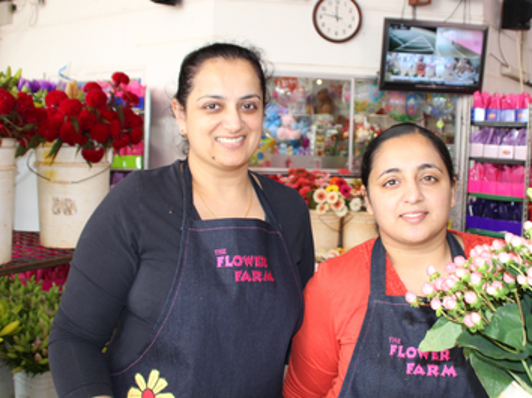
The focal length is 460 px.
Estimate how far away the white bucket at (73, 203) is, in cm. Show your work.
Endpoints: (71, 146), (71, 249)
Real size: about 36.3 cm
Size in the image = 249 - 146 = 103 px
Distance from the camera = focal length * real size / size in the image = 460 * 36.3 / 103 = 162.1 cm
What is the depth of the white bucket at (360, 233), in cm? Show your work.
Endpoints: (350, 211), (350, 248)
Real size: about 20.2 cm
Size in the image = 248 - 211 = 37 px
Distance from the camera = focal length * real size / size in the image = 460 * 20.2 / 37 = 251.1 cm
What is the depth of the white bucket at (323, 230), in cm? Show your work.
Endpoints: (311, 209), (318, 256)
Real size: about 25.5 cm
Size in the image = sqrt((318 - 311)^2 + (256 - 209)^2) = 48 px
Distance from the camera = focal length * real size / size in the image = 460 * 25.5 / 48 = 244.4 cm
